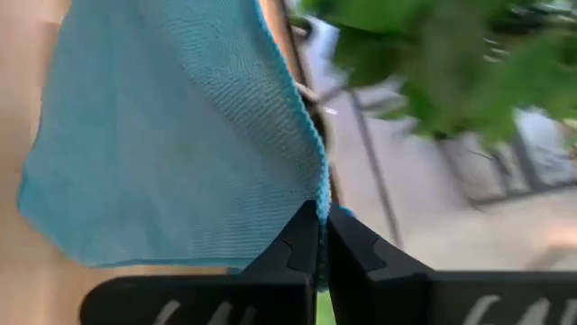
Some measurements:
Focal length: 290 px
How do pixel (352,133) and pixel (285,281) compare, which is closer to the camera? pixel (285,281)
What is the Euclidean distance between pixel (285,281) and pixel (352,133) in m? approximately 2.43 meters
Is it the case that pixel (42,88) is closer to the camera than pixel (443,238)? yes
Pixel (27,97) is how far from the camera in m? approximately 0.34 meters
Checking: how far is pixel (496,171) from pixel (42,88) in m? approximately 2.81 meters
